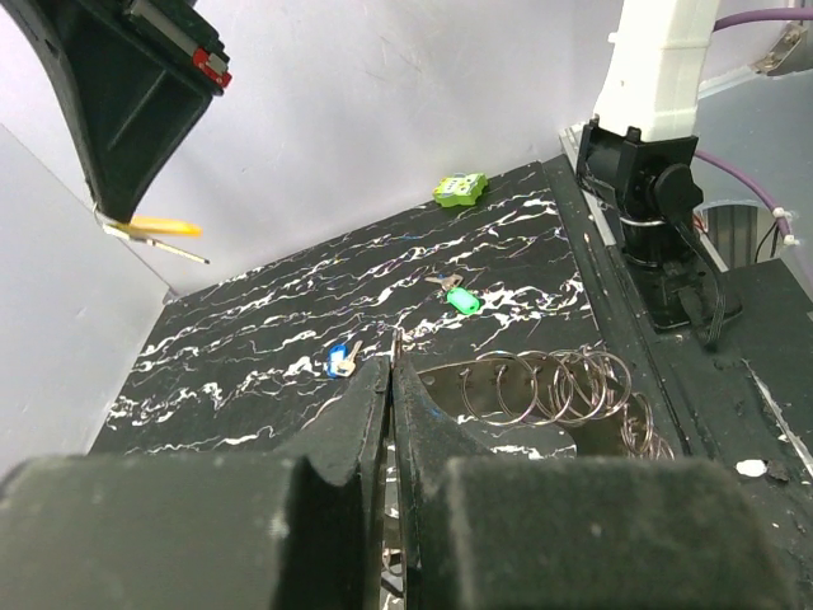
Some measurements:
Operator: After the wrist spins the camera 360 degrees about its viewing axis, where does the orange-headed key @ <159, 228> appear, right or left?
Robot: left
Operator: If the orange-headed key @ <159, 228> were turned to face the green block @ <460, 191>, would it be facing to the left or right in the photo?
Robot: right
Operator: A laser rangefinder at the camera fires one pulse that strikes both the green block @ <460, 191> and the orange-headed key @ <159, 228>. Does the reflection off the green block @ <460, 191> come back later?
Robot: yes
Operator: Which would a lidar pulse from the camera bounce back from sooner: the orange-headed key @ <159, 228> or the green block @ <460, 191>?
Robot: the orange-headed key
